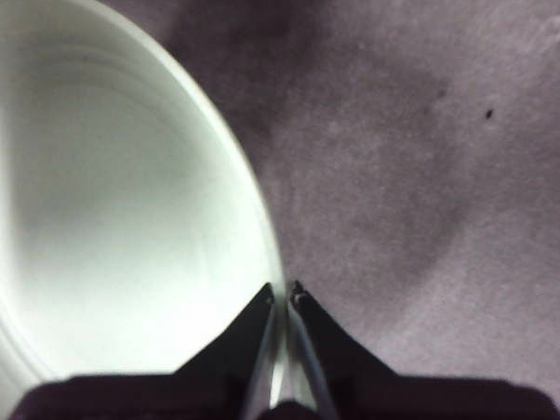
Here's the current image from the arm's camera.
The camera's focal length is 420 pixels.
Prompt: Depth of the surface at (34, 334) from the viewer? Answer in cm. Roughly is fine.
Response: 19

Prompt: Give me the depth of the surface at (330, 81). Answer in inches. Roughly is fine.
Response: 9

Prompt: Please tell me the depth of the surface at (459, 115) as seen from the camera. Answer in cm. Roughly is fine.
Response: 21

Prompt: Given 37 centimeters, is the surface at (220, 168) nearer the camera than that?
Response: Yes

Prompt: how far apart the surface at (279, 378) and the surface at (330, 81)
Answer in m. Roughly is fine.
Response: 0.17

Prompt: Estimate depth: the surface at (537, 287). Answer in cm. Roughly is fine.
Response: 20

